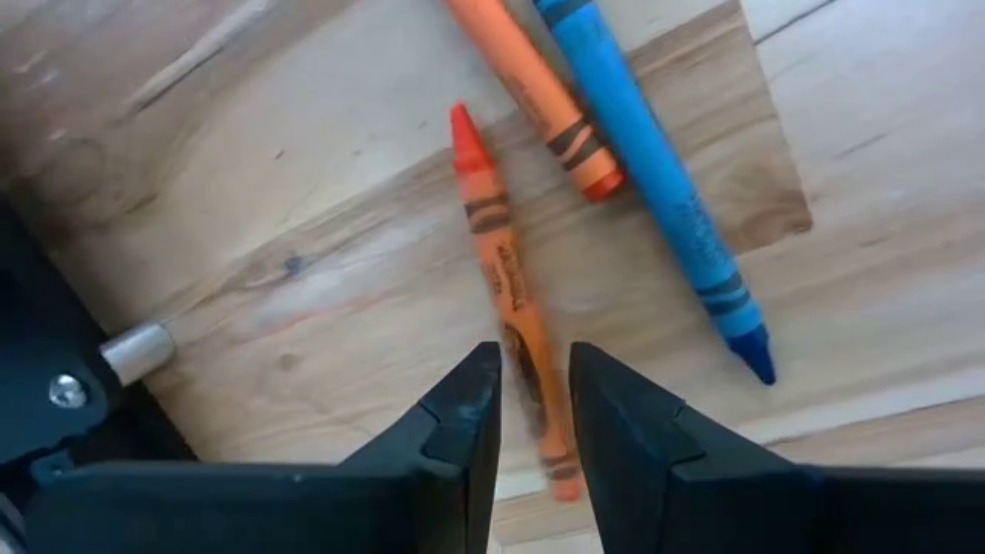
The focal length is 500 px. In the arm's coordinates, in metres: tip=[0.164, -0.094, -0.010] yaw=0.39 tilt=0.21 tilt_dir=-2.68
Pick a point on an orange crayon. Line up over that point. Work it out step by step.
Orange crayon: pixel (508, 285)
Where the gripper would land: (542, 364)
Error right in the picture ≈ -0.007 m
Error up in the picture ≈ 0.019 m
Picture right, in the arm's axes = (cos(yaw), sin(yaw)) = (cos(0.39), sin(0.39)) = (0.925, 0.380)
Picture up, in the arm's axes = (-sin(yaw), cos(yaw)) = (-0.380, 0.925)
Move = error right * picture right + error up * picture up = -0.007 * (0.925, 0.380) + 0.019 * (-0.380, 0.925) = (-0.014, 0.015) m
Target = tip + move = (0.164, -0.094) + (-0.014, 0.015) = (0.150, -0.079) m
Distance to move = sqrt((-0.014)^2 + 0.015^2) = 0.021 m
Lined up before the move (within 0.02 m)? 0.021 >= 0.02, so no
